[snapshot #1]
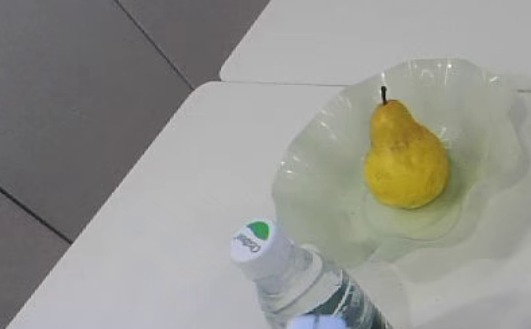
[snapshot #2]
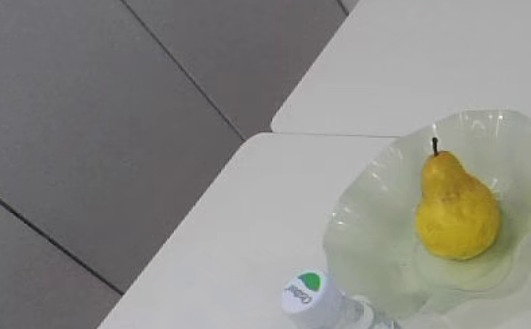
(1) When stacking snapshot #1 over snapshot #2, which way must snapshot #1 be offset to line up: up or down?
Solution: down
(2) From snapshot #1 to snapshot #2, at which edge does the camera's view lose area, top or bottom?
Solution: bottom
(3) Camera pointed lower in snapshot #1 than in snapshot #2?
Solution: yes
